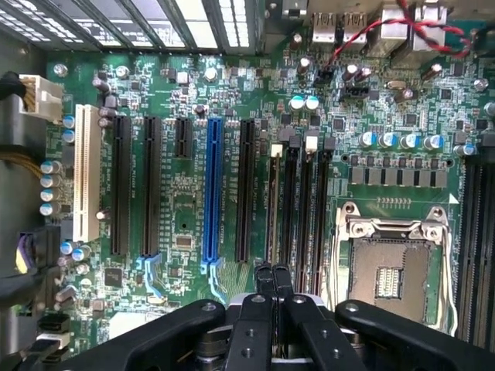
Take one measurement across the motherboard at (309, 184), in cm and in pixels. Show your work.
Physical span ≈ 27.0 cm
Endpoints: (43, 200), (464, 176)
Span in the image = √((464 - 43)² + (200 - 176)²) = 422 px
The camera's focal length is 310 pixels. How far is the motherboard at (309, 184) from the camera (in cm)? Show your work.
Depth = focal length × physical span / span in the image = 310 × 27.0 / 422 = 19.8 cm
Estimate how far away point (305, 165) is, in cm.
19.2
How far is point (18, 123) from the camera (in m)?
0.19
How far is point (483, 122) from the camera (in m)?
0.19
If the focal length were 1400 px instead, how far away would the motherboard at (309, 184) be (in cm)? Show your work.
Depth = focal length × physical span / span in the image = 1400 × 27.0 / 422 = 89.6 cm
